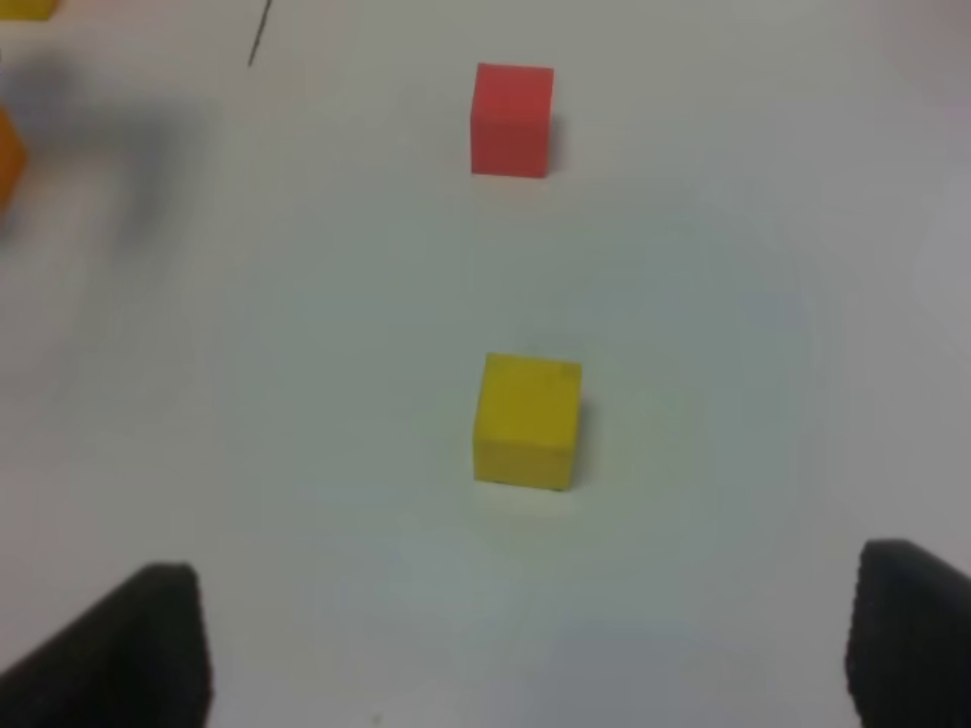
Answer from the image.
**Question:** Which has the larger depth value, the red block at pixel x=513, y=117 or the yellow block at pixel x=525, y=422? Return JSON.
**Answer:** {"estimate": "red block"}

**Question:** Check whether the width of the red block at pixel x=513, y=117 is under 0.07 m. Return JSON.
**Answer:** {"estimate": true}

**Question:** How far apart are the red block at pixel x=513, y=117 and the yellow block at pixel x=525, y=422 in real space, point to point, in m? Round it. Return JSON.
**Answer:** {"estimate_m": 0.18}

